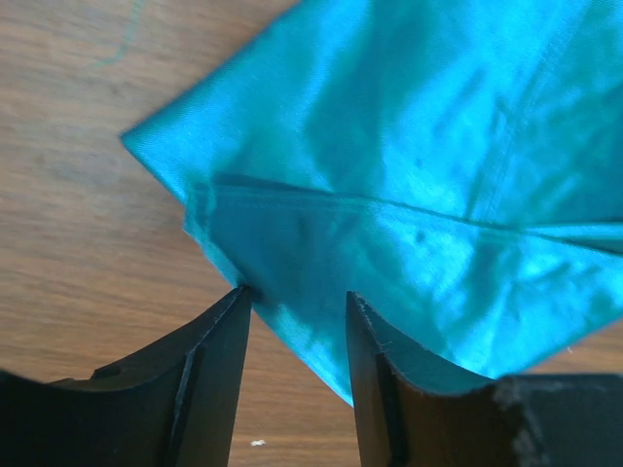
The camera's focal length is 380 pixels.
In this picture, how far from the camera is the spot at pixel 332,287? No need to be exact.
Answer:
roughly 7 inches
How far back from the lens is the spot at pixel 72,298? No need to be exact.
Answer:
roughly 7 inches
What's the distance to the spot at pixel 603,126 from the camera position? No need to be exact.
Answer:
roughly 7 inches
